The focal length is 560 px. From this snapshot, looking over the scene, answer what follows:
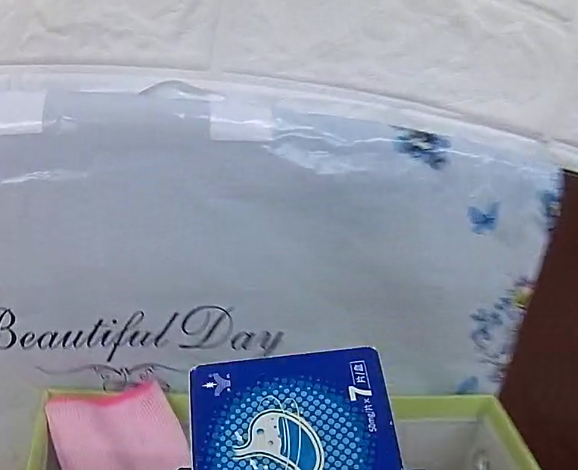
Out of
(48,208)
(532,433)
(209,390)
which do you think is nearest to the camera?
(209,390)

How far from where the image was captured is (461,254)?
1.012ft

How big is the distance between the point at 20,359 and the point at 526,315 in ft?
1.003

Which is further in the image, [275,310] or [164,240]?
[275,310]

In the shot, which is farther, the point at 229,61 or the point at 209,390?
the point at 229,61

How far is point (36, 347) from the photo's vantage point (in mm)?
278

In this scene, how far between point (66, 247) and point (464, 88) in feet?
0.745

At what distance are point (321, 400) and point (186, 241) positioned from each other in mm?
150

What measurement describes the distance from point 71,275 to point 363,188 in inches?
6.04

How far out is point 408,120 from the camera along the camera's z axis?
0.295 metres

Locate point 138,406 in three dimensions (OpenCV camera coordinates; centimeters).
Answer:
(-8.3, 9.1, 29.0)

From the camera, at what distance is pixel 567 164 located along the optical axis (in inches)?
12.91

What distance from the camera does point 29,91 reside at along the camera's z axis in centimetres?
24.5

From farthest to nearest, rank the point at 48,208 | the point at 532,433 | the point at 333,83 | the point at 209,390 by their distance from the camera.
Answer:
the point at 532,433 → the point at 333,83 → the point at 48,208 → the point at 209,390

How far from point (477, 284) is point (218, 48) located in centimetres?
19.5

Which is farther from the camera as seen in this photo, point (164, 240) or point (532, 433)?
point (532, 433)

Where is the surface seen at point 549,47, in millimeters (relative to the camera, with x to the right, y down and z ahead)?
(151, -118, 298)

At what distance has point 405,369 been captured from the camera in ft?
1.078

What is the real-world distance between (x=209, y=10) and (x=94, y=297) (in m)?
0.155

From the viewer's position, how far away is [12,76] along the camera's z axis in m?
0.250

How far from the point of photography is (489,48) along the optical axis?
0.294 metres

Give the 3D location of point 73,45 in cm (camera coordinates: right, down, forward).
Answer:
(-10.5, -9.8, 25.4)

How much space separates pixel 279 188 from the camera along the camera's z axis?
10.87 inches
